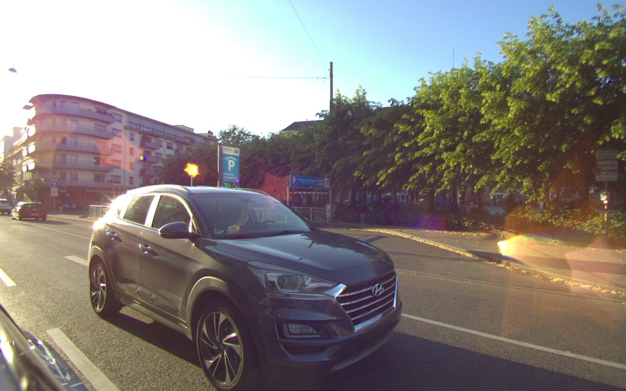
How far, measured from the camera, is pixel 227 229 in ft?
14.7

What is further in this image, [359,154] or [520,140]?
[359,154]

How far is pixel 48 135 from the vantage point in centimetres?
5308

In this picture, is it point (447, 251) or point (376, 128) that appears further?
point (376, 128)

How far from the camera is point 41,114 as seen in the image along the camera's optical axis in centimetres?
5191

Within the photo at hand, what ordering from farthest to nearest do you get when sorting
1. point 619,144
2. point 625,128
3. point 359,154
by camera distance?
point 359,154
point 619,144
point 625,128

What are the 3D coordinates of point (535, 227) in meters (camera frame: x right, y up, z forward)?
(8.53, -1.23, 12.18)

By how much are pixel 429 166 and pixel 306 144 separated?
1134 centimetres

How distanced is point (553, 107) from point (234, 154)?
1274 cm

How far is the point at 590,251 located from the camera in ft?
30.9

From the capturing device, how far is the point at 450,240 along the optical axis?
11.9 m

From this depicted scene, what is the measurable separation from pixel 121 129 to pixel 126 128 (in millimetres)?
960

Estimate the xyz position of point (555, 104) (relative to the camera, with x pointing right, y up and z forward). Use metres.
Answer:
(8.11, 2.88, 10.66)

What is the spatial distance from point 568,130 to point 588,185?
4.14 meters

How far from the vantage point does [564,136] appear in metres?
11.1

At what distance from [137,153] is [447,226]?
64804 mm

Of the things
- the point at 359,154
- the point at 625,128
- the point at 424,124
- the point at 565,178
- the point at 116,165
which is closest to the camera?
the point at 625,128

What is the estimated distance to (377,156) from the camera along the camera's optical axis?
60.5ft

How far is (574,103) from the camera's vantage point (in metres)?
10.9

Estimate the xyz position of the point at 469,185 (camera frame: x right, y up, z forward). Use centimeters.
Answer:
(709, 37, 1428)

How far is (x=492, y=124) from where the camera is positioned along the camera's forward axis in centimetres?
1257

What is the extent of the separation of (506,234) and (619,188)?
3.81m

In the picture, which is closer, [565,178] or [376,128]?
[565,178]
